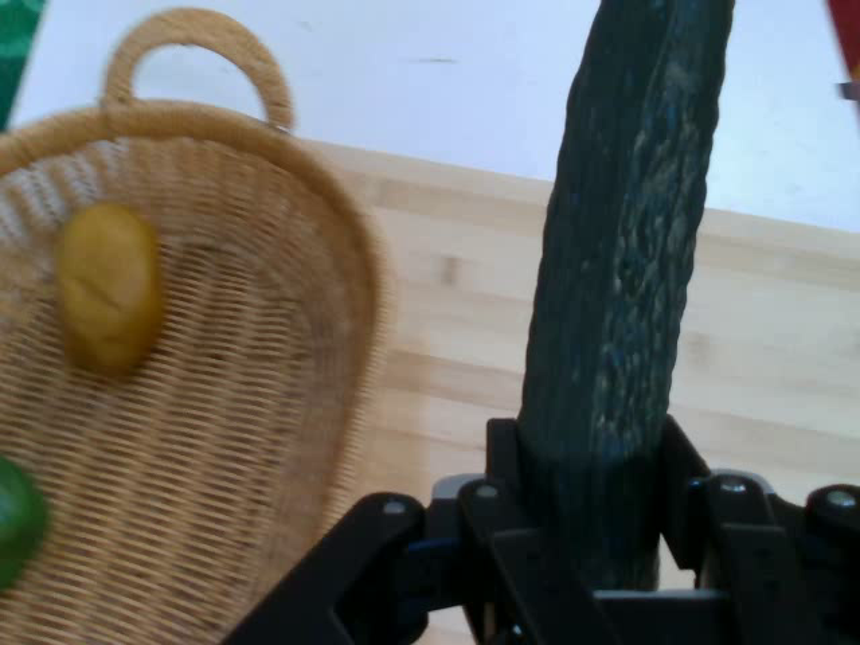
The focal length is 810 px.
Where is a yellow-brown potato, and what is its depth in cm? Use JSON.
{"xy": [108, 288], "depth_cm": 40.8}
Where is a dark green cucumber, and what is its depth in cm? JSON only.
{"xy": [620, 269], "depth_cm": 15.2}
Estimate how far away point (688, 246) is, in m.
0.15
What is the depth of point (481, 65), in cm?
57.8
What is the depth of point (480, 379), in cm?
46.2
